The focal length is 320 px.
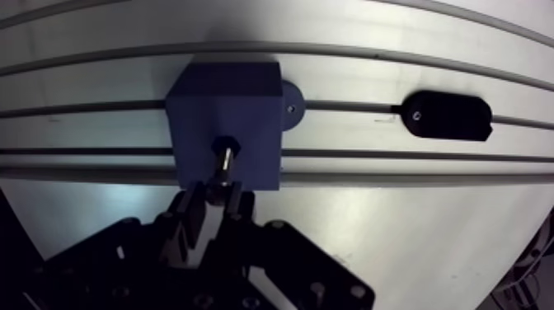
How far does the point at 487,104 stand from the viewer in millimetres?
256

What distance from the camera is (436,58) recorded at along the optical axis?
247 mm

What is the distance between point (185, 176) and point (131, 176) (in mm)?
117

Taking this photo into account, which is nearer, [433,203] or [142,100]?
[142,100]

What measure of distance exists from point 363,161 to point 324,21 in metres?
0.14

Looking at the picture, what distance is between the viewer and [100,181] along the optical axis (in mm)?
299

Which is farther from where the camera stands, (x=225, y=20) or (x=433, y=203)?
(x=433, y=203)

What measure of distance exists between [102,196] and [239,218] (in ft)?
0.82

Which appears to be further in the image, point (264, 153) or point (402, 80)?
point (402, 80)

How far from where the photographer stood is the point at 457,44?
0.23m

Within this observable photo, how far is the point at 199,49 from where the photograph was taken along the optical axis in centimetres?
24.0

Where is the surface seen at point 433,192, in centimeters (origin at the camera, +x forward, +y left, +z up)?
(31.8, -17.7, -3.2)

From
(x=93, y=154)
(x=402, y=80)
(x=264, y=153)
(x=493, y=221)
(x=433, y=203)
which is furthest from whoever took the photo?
(x=493, y=221)

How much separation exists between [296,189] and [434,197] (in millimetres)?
160

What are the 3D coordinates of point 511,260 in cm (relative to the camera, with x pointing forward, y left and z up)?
(41.8, -41.6, -17.0)

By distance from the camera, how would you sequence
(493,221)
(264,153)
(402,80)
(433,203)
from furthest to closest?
(493,221) > (433,203) > (402,80) > (264,153)

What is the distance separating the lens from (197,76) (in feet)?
0.71

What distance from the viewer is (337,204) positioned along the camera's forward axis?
1.065 feet

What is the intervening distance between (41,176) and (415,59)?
41.3cm

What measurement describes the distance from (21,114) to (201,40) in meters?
0.23

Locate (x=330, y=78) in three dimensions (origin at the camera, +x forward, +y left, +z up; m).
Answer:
(0.254, -0.047, 0.070)

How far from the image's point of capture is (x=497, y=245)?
1.269ft

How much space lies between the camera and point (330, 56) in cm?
24.3
